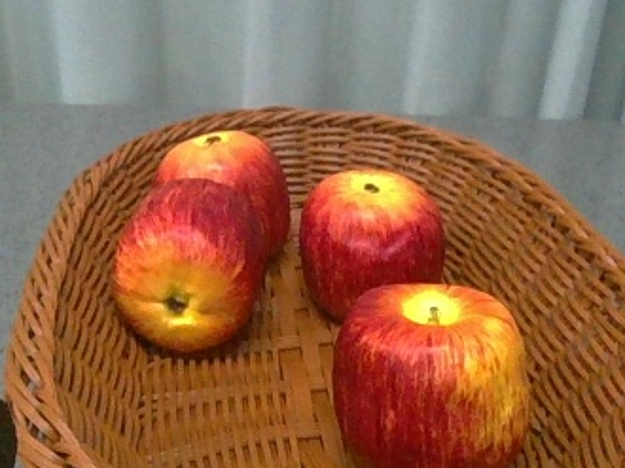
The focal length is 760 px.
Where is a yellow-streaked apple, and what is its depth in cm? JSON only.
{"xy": [430, 387], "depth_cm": 23.6}
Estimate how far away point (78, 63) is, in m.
0.666
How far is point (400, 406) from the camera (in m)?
0.241
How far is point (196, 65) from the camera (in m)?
0.691
